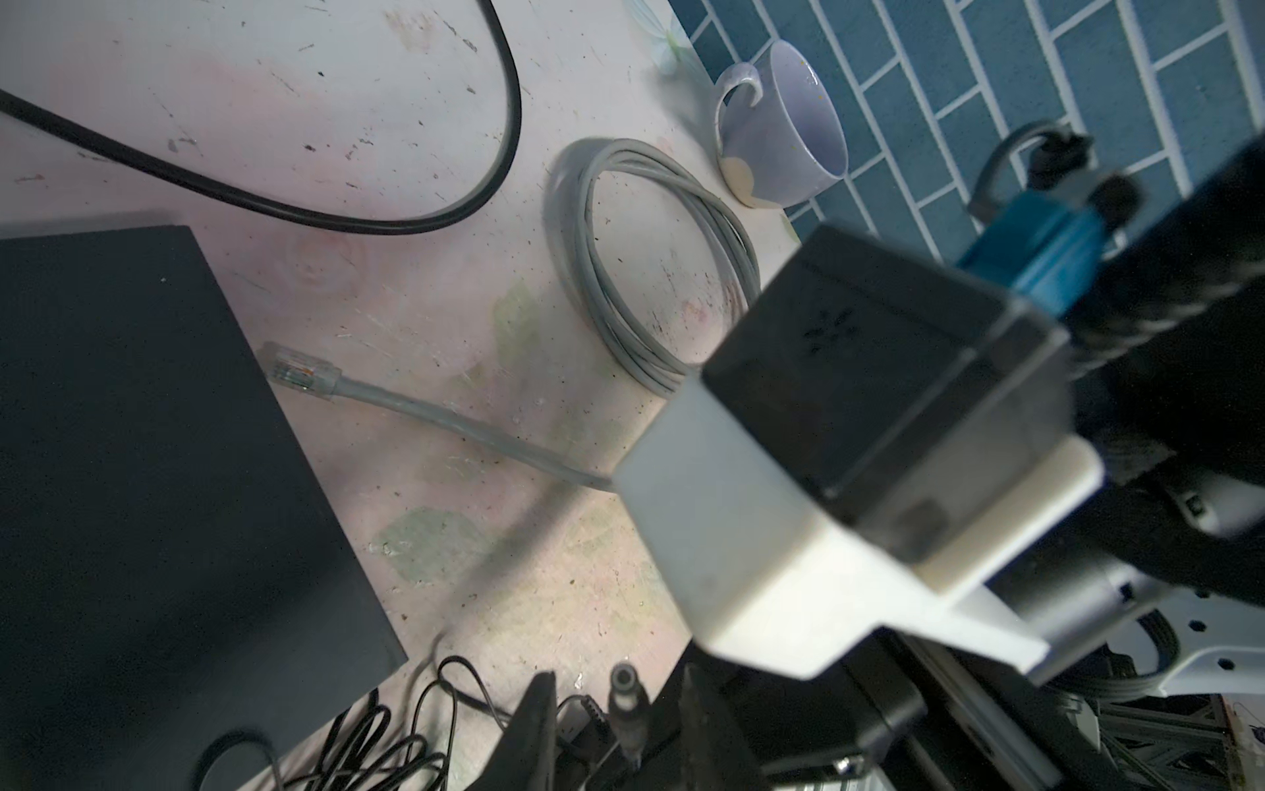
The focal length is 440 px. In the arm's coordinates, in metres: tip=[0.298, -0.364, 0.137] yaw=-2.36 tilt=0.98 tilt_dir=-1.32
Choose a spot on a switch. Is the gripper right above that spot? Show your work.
Switch: pixel (137, 445)
Going straight down, the gripper lands at: (435, 643)
Error right in the image ≈ -0.100 m
Error up in the image ≈ 0.058 m
Image right, in the arm's axes = (cos(yaw), sin(yaw)) = (cos(-2.36), sin(-2.36)) = (-0.710, -0.704)
Image up, in the arm's axes = (-sin(yaw), cos(yaw)) = (0.704, -0.710)
Move = error right × image right + error up × image up = -0.100 × (-0.710, -0.704) + 0.058 × (0.704, -0.710) = (0.112, 0.029) m
Target = tip + move = (0.298, -0.364) + (0.112, 0.029) = (0.410, -0.335) m
Length of the move = √(0.112² + 0.029²) = 0.116 m
Lined up (within 0.02 m)? 0.116 ≥ 0.02, so no
